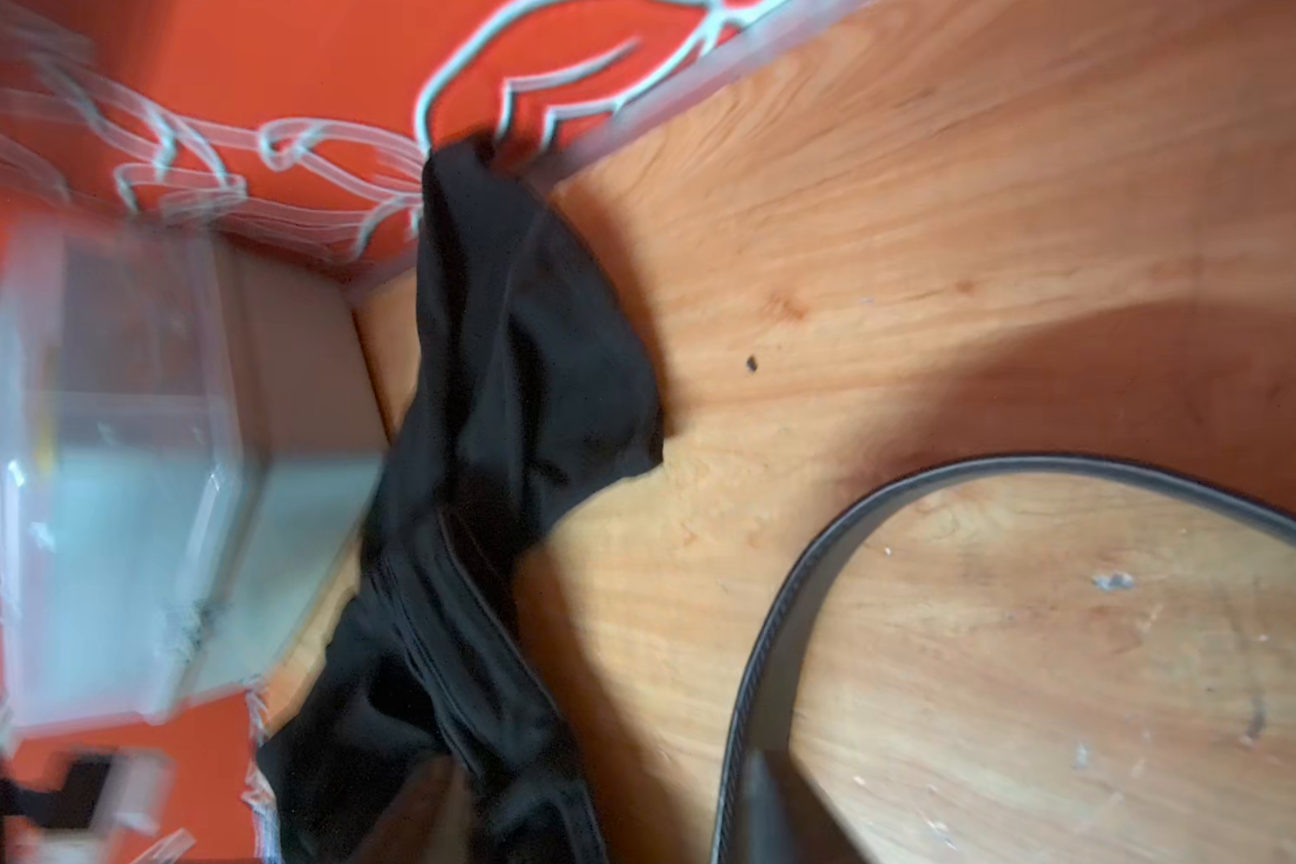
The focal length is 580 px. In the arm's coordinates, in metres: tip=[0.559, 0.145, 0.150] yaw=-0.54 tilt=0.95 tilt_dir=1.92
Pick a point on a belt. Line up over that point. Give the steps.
Belt: at (1009, 467)
Spot straight below the gripper: (916, 659)
Gap right in the picture ≈ 0.028 m
Gap up in the picture ≈ 0.055 m
Picture right, in the arm's axes = (cos(yaw), sin(yaw)) = (cos(-0.54), sin(-0.54)) = (0.858, -0.514)
Picture up, in the arm's axes = (-sin(yaw), cos(yaw)) = (0.514, 0.858)
Move = gap right · picture right + gap up · picture up = 0.028 · (0.858, -0.514) + 0.055 · (0.514, 0.858) = (0.052, 0.033) m
Goal = tip + move = (0.559, 0.145) + (0.052, 0.033) = (0.611, 0.178) m
Distance to move = √(0.052² + 0.033²) = 0.062 m
Lined up to begin with (within 0.02 m)? 0.062 ≥ 0.02, so no
